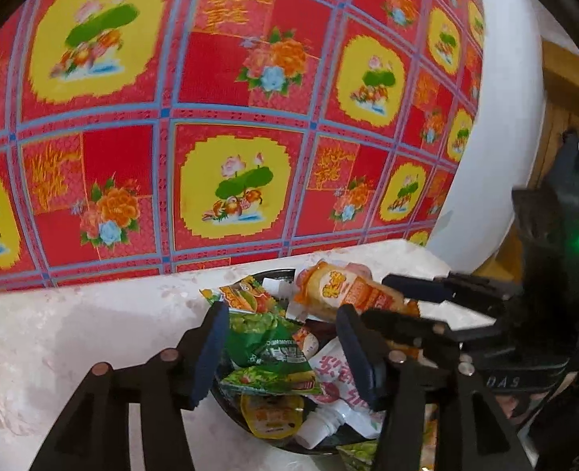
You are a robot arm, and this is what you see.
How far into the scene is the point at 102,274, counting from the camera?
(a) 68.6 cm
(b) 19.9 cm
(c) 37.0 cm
b
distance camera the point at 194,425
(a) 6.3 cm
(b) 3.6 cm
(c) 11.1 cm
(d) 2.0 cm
c
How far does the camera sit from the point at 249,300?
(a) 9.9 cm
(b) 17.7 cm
b
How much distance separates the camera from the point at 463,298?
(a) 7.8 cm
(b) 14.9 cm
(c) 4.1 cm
b
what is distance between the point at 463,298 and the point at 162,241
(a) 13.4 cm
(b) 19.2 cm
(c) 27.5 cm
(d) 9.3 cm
c
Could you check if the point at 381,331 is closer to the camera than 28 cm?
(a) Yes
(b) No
a
